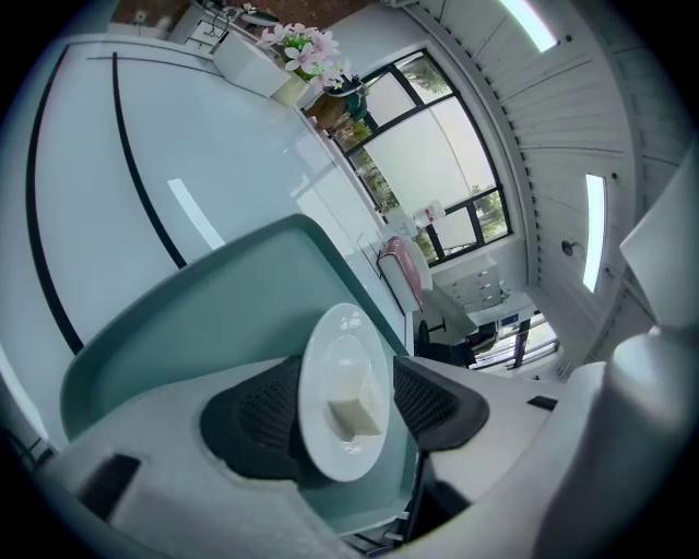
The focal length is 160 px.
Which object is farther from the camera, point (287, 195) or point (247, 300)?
point (287, 195)

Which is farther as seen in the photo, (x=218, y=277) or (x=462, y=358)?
(x=462, y=358)

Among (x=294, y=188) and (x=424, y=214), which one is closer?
(x=294, y=188)

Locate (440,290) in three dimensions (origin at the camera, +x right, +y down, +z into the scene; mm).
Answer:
(1512, 237, 2525)

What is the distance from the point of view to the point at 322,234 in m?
0.19

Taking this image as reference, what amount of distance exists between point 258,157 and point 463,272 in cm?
307.6

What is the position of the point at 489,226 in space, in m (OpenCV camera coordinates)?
(2.598, -0.931, 2.440)

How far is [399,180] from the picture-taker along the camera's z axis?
8.124ft

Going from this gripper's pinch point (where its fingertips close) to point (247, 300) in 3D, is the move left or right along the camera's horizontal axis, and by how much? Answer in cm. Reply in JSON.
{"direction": "left", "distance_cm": 7.8}

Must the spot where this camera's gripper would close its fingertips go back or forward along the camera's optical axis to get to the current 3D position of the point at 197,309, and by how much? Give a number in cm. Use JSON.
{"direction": "back", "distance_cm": 3.8}

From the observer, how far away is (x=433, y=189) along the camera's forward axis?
2.42m

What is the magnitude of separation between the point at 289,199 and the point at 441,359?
2494mm

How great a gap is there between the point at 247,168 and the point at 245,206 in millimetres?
57

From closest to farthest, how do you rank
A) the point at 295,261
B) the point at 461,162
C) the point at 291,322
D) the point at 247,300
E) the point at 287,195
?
the point at 247,300 → the point at 291,322 → the point at 295,261 → the point at 287,195 → the point at 461,162

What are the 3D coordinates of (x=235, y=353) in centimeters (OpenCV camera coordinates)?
(-6.9, 4.6, 8.2)

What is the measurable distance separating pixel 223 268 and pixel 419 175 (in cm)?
307.4

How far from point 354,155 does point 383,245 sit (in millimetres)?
2735

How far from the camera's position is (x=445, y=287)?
2.56m

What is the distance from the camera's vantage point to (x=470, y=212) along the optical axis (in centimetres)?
243.4

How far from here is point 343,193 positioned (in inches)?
13.91

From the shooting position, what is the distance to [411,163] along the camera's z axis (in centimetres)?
228.0

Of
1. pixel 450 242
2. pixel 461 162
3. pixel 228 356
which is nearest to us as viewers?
pixel 228 356

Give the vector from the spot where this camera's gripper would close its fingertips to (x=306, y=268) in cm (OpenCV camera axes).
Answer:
(-5.2, -6.2, 5.4)

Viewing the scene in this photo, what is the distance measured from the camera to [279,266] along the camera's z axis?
0.14 metres

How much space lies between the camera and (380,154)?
2313 millimetres

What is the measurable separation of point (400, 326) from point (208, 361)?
1.115ft

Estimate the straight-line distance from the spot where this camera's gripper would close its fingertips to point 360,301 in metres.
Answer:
0.11
